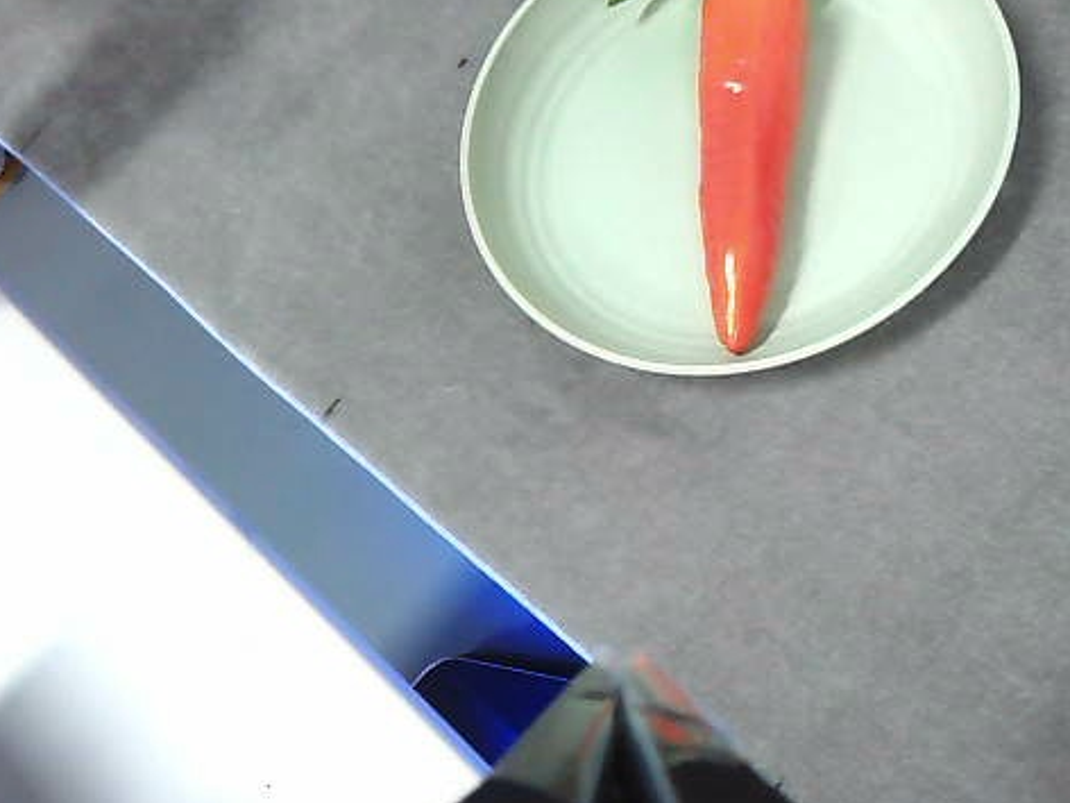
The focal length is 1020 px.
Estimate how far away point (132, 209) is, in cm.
44.5
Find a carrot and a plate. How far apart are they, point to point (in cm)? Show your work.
Carrot: at (756, 7), depth ≈ 35.5 cm
Plate: at (581, 128), depth ≈ 40.5 cm
Gap in the image plane ≈ 6.7 cm
Depth gap = 40.5 - 35.5 = 5.0 cm
Total distance = √(gap in the image plane² + depth gap²) = √(6.7² + 5.0²) = 8.4 cm
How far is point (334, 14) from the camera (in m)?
0.453
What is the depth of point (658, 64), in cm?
40.5
